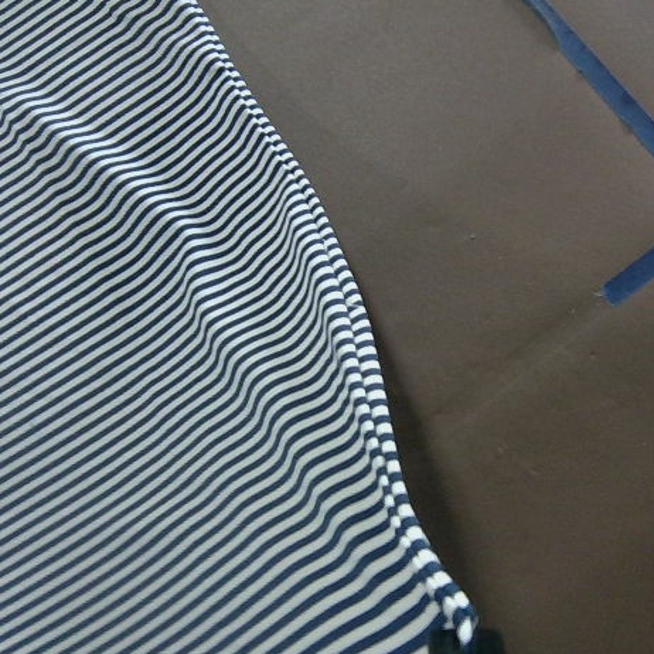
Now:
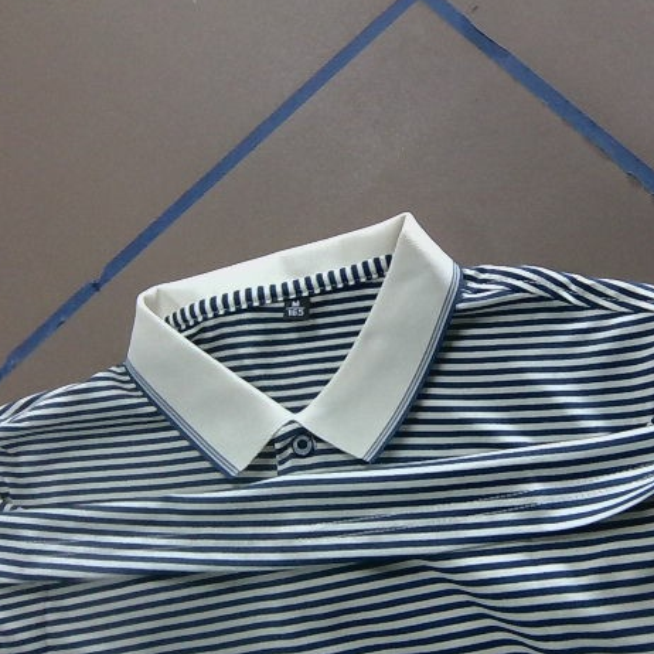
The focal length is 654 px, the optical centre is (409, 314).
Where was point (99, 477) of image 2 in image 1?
out of view
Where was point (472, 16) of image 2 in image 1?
out of view
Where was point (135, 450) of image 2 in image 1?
out of view
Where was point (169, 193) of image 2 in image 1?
out of view
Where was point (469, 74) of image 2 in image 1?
out of view
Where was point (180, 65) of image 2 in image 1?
out of view
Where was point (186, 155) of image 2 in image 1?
out of view
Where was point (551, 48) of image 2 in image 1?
out of view
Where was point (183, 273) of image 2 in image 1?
out of view
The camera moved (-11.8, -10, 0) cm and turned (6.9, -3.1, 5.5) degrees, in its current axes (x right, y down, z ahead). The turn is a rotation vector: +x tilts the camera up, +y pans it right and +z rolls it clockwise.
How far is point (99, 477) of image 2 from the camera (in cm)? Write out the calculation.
Match in image 1: out of view, so can't triangulate
Depth by eye ≈ 35.2 cm
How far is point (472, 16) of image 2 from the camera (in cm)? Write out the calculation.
Match in image 1: out of view, so can't triangulate
Depth by eye ≈ 38.7 cm
